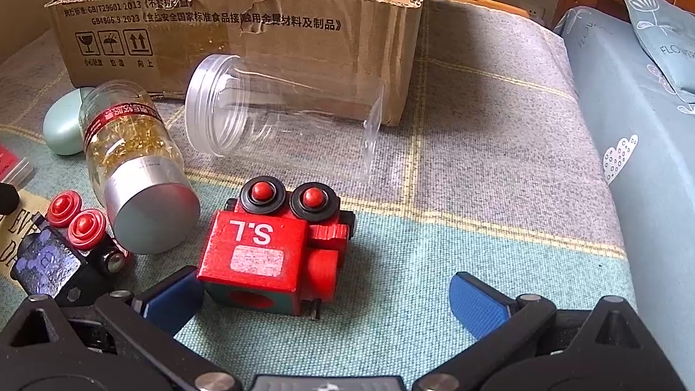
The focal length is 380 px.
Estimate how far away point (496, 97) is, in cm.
25.1
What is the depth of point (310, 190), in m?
0.144
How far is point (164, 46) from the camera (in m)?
0.201
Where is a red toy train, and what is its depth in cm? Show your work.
Location: (274, 253)
Endpoints: (211, 224), (342, 265)
Span in the image = sqrt((342 - 211)**2 + (265 - 224)**2) = 137 px
True span ~ 5.0 cm
Distance = focal length * true span / span in the image = 380 * 5.0 / 137 = 13.9 cm
